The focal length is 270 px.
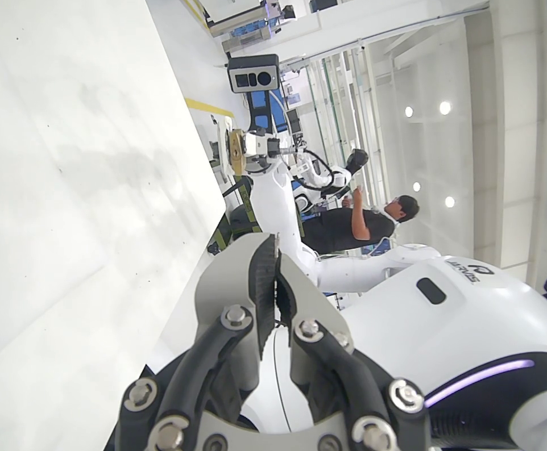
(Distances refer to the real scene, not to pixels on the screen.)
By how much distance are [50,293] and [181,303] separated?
4.970 feet

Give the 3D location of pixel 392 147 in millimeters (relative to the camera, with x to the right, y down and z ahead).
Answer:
(2382, -1559, 5558)

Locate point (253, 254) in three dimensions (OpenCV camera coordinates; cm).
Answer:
(-0.8, 1.2, 11.1)

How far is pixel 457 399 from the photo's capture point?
0.982ft

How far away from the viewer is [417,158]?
5.20m

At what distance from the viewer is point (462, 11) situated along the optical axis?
3.35 meters

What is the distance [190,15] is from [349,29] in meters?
2.21

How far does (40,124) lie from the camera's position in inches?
11.59

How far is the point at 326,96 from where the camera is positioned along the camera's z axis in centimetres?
555.9

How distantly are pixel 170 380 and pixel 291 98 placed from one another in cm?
618.2

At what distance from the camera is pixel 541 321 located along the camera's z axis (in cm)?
30.5

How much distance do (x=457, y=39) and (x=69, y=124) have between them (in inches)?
196.01

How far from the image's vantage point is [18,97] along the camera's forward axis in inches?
10.76

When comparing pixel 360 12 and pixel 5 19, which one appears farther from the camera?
pixel 360 12

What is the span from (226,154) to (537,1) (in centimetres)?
437.1

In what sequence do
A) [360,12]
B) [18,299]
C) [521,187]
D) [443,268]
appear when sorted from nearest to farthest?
[18,299]
[443,268]
[521,187]
[360,12]

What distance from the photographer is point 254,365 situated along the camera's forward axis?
88mm

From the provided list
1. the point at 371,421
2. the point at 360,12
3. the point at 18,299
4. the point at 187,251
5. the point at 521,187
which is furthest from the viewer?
the point at 360,12

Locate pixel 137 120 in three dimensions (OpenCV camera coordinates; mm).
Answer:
(-245, -190, 511)

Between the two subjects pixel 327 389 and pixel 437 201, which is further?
pixel 437 201

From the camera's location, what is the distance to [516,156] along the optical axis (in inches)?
128.79

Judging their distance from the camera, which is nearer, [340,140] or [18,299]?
[18,299]

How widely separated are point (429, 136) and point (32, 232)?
5.65 metres
